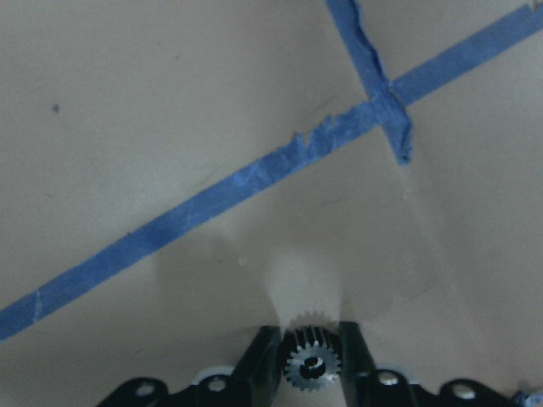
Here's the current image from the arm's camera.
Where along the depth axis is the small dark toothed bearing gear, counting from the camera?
147 mm.

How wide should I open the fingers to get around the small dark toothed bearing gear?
20 mm.

